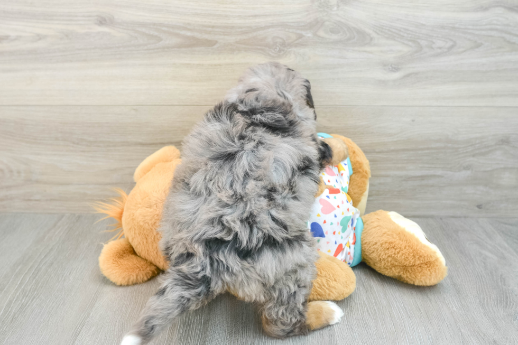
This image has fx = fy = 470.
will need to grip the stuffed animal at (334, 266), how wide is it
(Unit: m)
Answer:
around 0.213 metres
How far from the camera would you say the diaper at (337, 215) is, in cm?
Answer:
around 58.4 centimetres
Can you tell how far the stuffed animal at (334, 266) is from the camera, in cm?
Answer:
around 57.5 centimetres
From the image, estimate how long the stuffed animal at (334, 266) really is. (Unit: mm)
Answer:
around 446 millimetres
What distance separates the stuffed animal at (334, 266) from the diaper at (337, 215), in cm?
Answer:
around 6.2 centimetres
